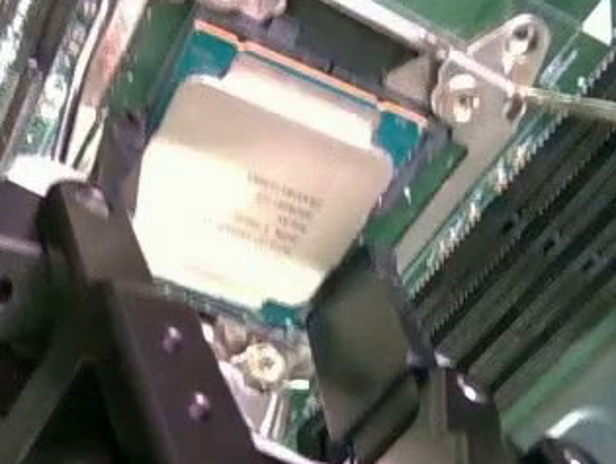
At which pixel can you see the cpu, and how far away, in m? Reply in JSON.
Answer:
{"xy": [263, 183], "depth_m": 0.144}

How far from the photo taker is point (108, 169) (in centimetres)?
13.1

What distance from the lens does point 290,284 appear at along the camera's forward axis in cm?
15.8

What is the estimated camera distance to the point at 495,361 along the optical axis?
0.601 ft

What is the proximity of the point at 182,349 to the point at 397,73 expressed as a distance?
2.98 inches

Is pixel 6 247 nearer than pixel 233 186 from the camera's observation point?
Yes

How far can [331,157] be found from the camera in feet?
0.470

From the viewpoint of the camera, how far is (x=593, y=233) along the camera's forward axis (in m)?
0.166

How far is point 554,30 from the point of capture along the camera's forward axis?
143 mm

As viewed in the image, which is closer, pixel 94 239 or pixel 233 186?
pixel 94 239

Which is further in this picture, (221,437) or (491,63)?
(491,63)

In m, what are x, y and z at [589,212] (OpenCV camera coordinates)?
(0.054, -0.004, 0.163)

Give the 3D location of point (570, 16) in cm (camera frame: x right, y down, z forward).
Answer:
(4.4, -3.6, 14.2)

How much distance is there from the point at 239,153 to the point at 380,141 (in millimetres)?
25

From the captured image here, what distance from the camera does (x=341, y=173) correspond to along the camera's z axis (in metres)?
0.145

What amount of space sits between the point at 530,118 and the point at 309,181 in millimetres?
42

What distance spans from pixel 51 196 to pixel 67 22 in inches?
1.49

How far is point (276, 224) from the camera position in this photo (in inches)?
5.87
